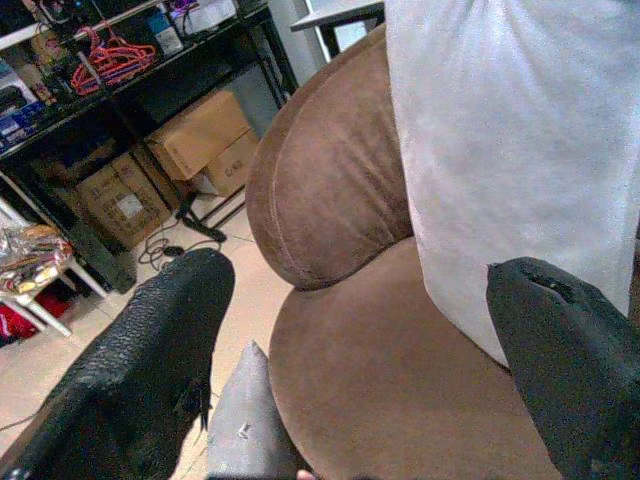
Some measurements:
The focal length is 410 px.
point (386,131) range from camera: 70 cm
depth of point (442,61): 34 cm
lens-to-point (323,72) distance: 73 cm
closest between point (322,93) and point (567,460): Point (567,460)
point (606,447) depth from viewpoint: 7 cm
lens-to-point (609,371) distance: 6 cm
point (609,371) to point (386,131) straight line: 67 cm
